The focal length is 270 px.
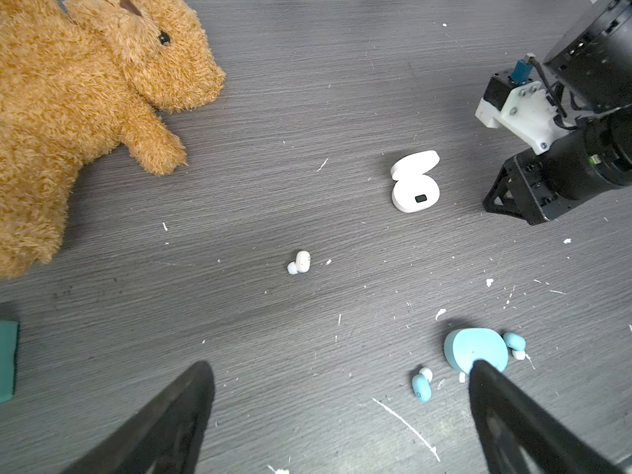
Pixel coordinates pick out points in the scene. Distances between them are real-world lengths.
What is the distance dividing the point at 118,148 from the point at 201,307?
0.659 feet

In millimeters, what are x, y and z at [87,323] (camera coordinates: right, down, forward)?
(-208, 73, 267)

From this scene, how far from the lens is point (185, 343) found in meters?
0.27

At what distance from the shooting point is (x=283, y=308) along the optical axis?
280 millimetres

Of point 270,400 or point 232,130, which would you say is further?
point 232,130

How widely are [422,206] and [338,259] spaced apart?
11.7cm

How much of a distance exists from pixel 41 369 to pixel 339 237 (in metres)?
0.29

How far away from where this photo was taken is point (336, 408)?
0.26 m

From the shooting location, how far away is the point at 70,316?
267 millimetres

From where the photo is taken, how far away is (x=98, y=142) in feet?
0.93

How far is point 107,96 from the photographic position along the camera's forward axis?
27.3cm

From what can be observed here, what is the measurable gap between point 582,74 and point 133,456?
0.29 metres

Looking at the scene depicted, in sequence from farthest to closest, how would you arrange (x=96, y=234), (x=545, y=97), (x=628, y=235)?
(x=628, y=235), (x=96, y=234), (x=545, y=97)

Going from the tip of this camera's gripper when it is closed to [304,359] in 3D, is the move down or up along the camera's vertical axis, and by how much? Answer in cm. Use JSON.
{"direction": "down", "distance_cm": 6.5}

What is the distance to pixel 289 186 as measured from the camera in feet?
1.06

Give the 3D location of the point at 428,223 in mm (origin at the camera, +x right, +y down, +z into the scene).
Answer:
(142, -16, 320)

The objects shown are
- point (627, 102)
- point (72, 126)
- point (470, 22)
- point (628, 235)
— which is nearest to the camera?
point (627, 102)

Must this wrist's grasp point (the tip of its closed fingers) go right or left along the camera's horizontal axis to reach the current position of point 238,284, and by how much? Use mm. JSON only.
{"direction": "left", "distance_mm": 86}

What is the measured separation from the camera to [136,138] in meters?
0.29

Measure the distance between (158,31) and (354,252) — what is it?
0.29 metres

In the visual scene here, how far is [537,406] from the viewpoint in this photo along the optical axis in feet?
0.22

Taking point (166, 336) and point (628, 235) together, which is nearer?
point (166, 336)

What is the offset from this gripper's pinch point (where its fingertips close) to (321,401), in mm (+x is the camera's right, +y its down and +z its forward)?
(-1, 98, 161)

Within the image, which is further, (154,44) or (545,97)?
(154,44)

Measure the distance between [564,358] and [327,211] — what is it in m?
0.31

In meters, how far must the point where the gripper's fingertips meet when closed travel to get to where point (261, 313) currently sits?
0.19

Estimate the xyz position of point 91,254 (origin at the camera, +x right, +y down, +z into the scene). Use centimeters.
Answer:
(-22.0, 1.6, 28.5)
